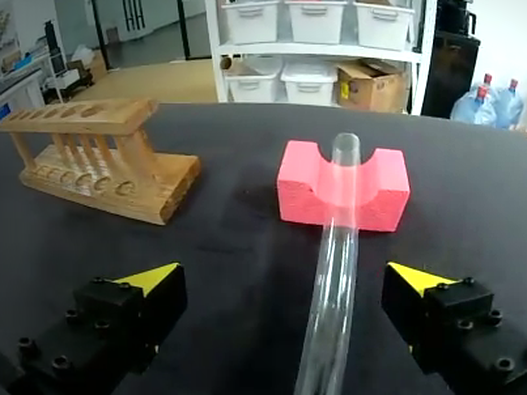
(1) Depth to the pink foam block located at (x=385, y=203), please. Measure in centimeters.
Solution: Approximately 15.7 cm.
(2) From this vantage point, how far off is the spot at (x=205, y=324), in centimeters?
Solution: Approximately 13.9 cm.
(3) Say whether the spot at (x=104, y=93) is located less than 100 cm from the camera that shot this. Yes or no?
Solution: No.
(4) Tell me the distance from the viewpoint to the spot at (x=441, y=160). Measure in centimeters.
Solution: Approximately 22.2 cm.
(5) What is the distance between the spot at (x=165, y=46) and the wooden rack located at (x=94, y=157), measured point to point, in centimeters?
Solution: Approximately 352.9 cm.
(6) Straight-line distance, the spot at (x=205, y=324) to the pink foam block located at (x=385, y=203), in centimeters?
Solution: Approximately 12.6 cm.
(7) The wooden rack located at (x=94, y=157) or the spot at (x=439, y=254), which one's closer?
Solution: The spot at (x=439, y=254).
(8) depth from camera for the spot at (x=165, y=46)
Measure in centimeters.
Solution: Approximately 301.0 cm.
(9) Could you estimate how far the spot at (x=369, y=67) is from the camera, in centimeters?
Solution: Approximately 134.2 cm.
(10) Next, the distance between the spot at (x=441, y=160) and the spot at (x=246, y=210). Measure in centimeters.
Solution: Approximately 18.6 cm.
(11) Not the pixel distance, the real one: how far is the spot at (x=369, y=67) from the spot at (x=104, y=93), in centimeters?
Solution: Approximately 279.6 cm.
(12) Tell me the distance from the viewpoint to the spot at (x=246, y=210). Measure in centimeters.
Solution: Approximately 20.0 cm.
